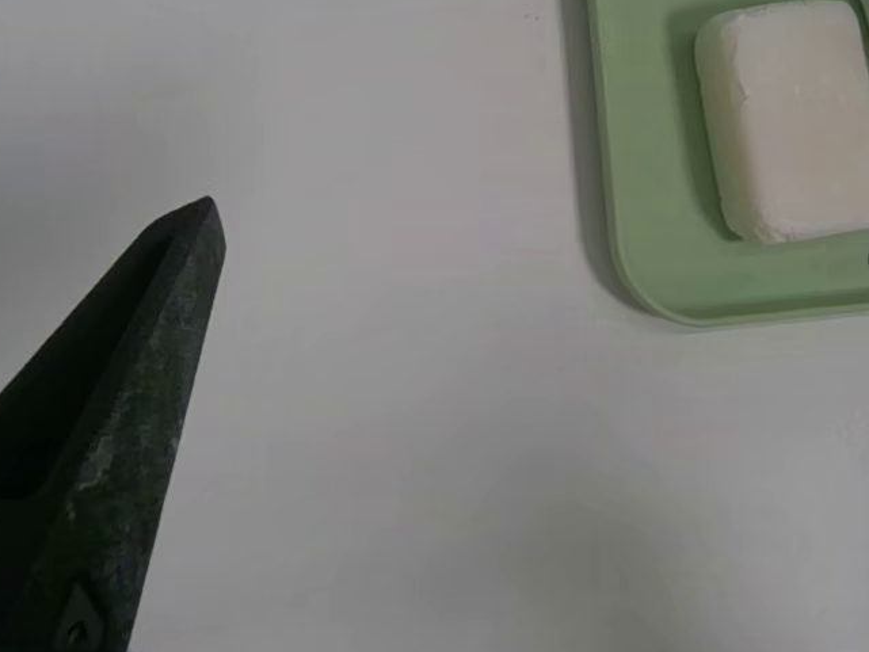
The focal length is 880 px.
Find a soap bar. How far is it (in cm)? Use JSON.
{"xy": [795, 133], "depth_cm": 30.9}
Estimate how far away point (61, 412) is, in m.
0.09
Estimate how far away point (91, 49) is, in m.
0.28
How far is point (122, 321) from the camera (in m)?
0.10
